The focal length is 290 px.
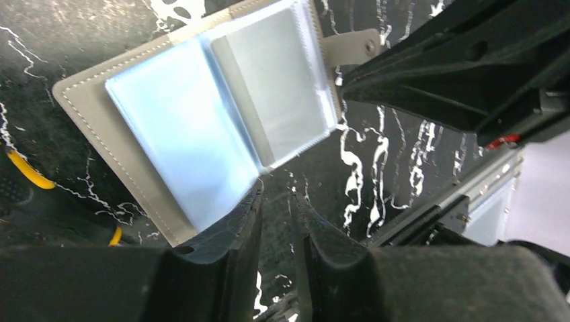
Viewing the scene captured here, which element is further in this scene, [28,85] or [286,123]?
[286,123]

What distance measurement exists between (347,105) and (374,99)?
66 mm

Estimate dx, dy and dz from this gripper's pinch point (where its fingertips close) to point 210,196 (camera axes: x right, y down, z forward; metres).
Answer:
(-0.037, 0.001, 0.017)

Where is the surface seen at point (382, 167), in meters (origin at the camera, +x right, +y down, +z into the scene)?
(0.105, 0.004, 0.297)

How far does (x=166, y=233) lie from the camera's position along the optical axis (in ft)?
0.52

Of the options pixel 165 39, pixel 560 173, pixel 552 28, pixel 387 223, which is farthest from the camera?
pixel 560 173

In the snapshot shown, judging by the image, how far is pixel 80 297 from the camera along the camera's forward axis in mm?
30

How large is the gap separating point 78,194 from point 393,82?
0.18m

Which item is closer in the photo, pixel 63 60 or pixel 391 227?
pixel 63 60

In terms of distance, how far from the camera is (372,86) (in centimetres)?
16.7

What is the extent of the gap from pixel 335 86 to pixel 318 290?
0.654ft

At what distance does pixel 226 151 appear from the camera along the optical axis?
174 millimetres

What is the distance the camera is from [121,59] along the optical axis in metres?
0.13

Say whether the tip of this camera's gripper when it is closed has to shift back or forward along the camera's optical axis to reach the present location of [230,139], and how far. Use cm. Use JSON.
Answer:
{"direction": "forward", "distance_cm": 2.6}

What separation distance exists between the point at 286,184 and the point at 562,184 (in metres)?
0.54

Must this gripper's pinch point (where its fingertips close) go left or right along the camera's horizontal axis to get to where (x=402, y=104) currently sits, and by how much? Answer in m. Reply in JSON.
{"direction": "right", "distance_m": 0.076}

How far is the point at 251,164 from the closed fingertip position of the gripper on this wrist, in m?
0.05

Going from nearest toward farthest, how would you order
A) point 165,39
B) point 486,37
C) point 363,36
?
point 486,37
point 165,39
point 363,36

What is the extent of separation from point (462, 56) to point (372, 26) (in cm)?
12.9

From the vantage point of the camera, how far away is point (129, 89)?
0.12 metres

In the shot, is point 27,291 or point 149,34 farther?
point 149,34

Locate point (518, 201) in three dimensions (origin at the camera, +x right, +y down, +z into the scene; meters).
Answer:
(0.463, 0.074, 0.556)

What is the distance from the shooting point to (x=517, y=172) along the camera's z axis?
53.3 centimetres

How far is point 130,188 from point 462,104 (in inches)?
6.85

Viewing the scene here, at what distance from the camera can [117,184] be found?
0.526 ft

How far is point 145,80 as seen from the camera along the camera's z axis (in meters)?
0.13

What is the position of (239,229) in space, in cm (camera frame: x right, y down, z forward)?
(-1.3, 2.1, 9.4)
